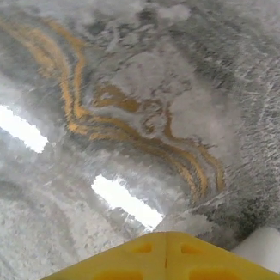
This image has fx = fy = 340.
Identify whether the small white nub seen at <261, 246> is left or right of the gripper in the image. right
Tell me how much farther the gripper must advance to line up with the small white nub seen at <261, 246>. 12 millimetres
